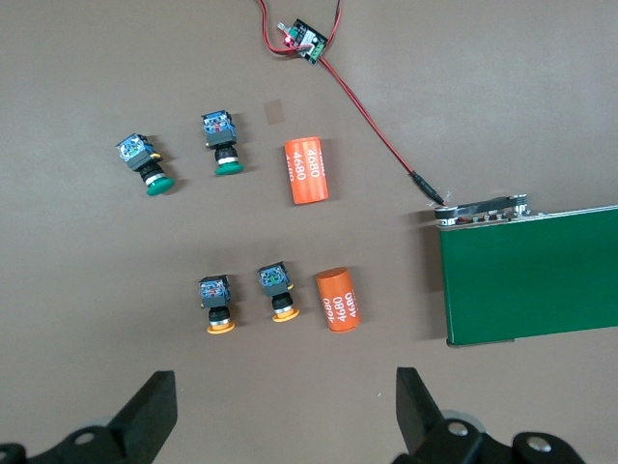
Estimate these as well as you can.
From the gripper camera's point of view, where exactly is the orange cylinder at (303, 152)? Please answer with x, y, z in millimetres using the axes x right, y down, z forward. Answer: (-10, -105, 469)
